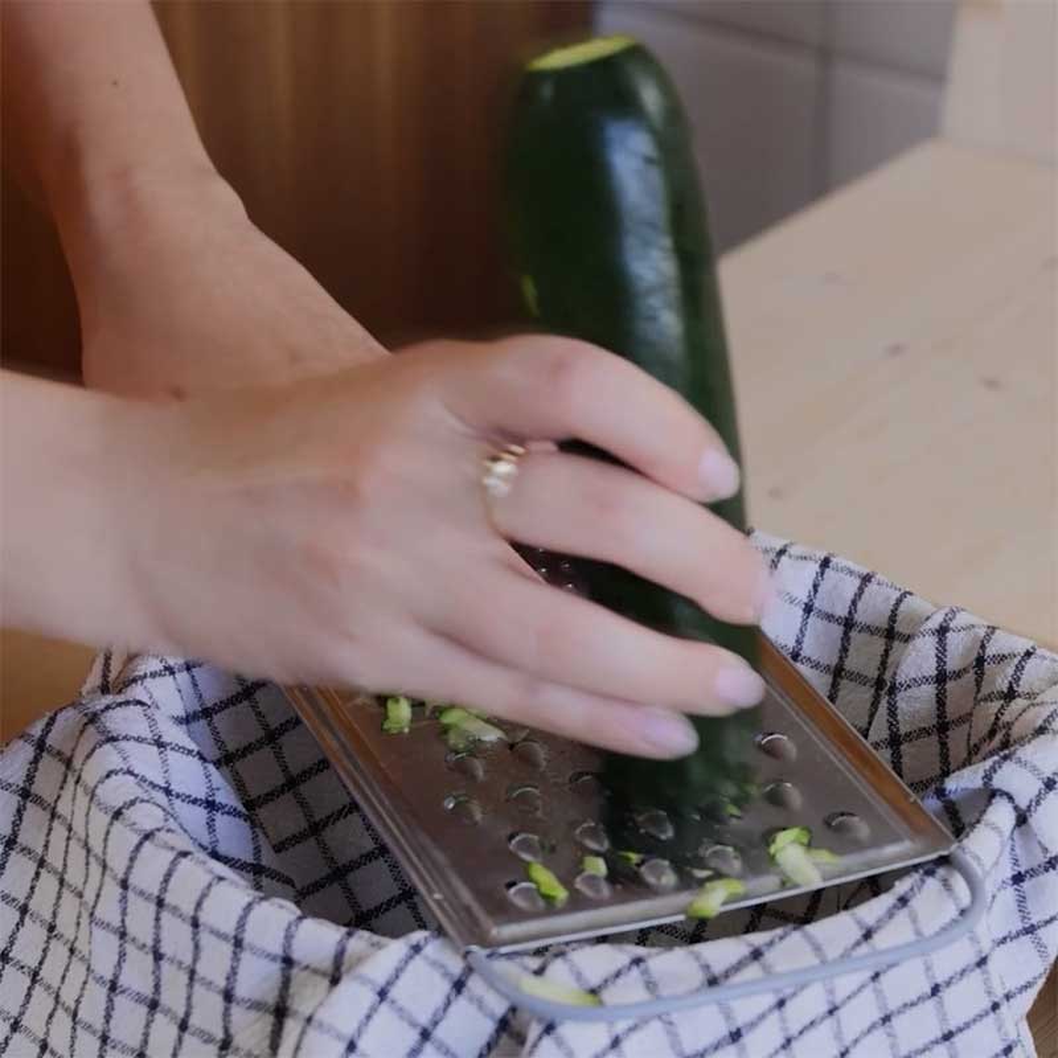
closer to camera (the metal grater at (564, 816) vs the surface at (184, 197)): metal grater at (564, 816)
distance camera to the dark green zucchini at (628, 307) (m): 0.606
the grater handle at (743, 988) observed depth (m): 0.599
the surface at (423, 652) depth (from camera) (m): 0.603
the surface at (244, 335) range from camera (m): 0.777
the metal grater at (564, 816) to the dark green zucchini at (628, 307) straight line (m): 0.134
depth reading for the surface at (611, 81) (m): 0.594
